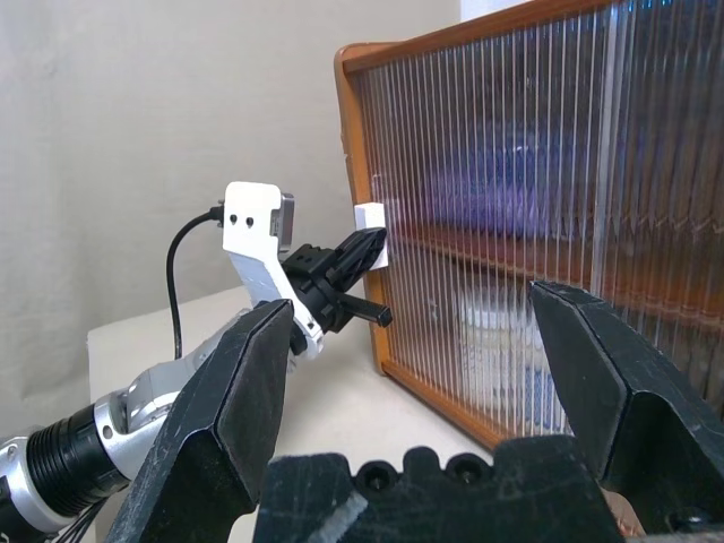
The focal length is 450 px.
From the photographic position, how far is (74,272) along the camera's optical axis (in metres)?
0.68

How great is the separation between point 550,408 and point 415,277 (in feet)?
0.43

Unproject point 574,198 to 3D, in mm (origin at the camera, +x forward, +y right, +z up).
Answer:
(221, 109, 37)

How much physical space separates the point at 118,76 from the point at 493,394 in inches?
26.79

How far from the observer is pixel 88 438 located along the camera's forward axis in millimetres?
250

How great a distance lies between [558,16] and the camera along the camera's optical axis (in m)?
0.20

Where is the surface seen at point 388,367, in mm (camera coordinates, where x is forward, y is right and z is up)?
(408, 30, -87)

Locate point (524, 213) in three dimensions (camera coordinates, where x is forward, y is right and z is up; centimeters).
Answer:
(24.6, 9.3, 3.3)

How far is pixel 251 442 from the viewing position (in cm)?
7.7

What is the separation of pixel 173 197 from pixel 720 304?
723mm

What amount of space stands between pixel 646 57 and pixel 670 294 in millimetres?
104

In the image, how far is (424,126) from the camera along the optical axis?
0.29 metres

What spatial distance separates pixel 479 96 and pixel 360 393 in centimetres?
25.7

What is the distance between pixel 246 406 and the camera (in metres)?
0.08

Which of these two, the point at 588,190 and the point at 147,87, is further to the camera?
the point at 147,87

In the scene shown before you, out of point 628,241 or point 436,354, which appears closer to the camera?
point 628,241

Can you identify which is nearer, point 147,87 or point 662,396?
point 662,396

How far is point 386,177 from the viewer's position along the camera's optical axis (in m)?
0.34

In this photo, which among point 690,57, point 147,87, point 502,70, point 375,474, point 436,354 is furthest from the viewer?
point 147,87

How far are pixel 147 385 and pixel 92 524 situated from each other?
0.345 ft

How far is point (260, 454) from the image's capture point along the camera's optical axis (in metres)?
0.08

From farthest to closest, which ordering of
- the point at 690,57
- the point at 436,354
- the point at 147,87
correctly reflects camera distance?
the point at 147,87
the point at 436,354
the point at 690,57

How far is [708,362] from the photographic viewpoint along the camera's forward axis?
198mm
